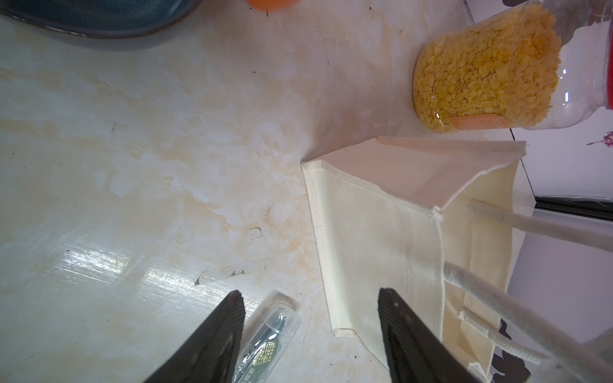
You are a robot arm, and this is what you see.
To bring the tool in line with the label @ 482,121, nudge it right.
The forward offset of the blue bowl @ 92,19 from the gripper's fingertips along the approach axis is 10.7 centimeters.
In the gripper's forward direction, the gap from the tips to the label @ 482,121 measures 22.2 centimeters.
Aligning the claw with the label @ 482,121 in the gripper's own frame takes 22.8 centimeters right and 3.0 centimeters up.
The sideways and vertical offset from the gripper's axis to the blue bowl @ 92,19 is 14.0 centimeters left and 11.5 centimeters up.
